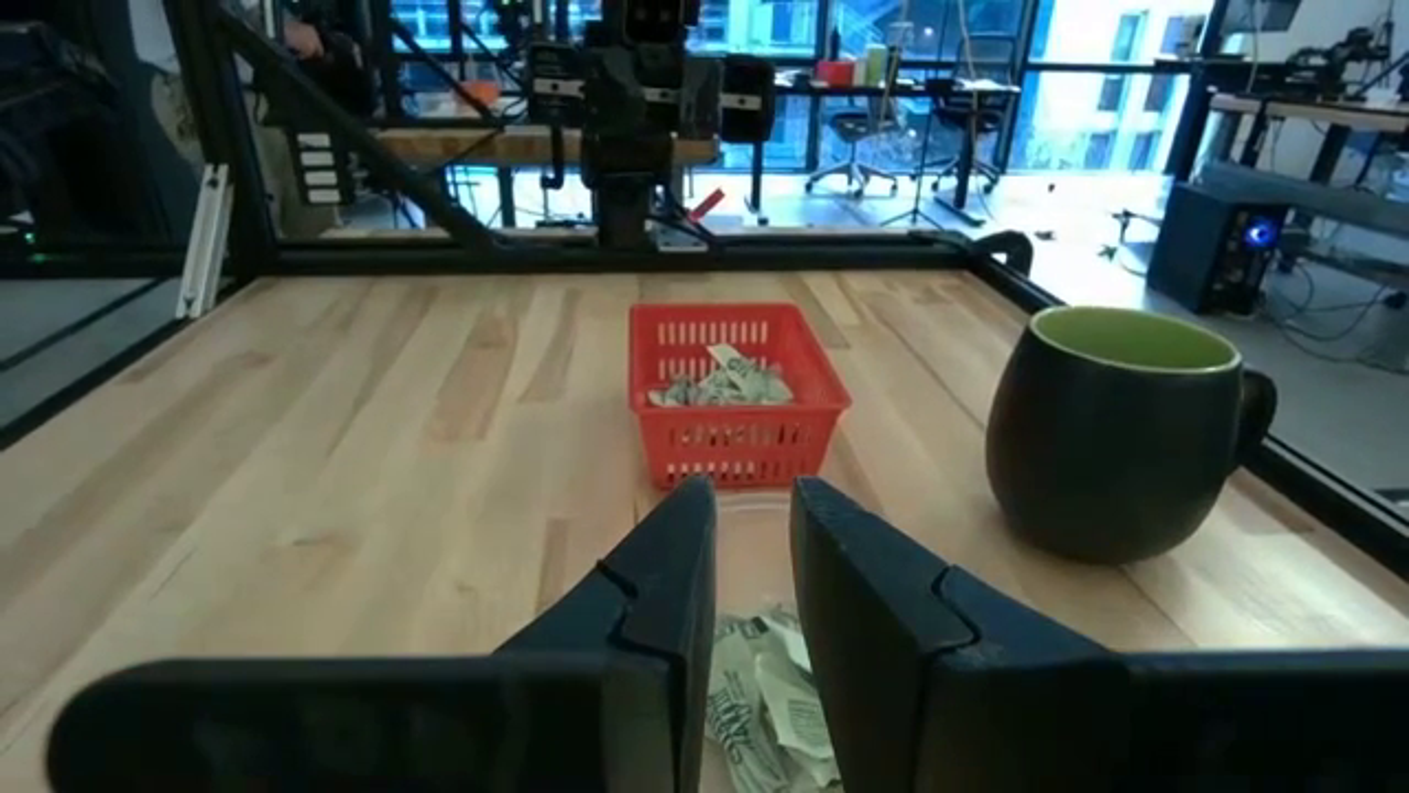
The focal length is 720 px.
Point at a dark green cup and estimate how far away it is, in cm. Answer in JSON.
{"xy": [1132, 415], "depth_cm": 29.1}
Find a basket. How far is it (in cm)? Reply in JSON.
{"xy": [745, 443], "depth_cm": 37.4}
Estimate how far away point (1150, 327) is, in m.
0.347
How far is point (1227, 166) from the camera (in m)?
3.192
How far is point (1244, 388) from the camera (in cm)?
30.9
